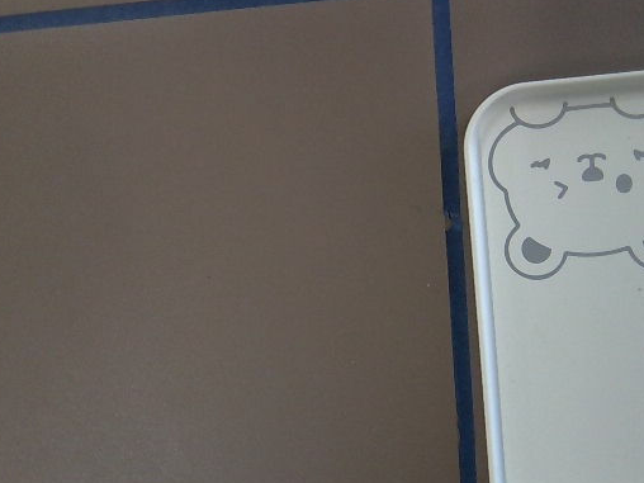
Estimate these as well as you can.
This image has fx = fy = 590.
camera range to pixel <60, 174> = 35.7 centimeters.
pixel <399, 118> camera range = 33.7 centimeters.
distance from camera to pixel <543, 208> = 33.4 centimeters.
camera range to pixel <64, 416> = 37.3 centimeters.
range pixel <399, 118> to pixel <543, 208> = 9.6 centimeters.
pixel <60, 174>–pixel <140, 430> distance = 16.5 centimeters.
pixel <522, 455> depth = 34.9 centimeters.
depth at pixel <469, 388> = 34.9 centimeters.
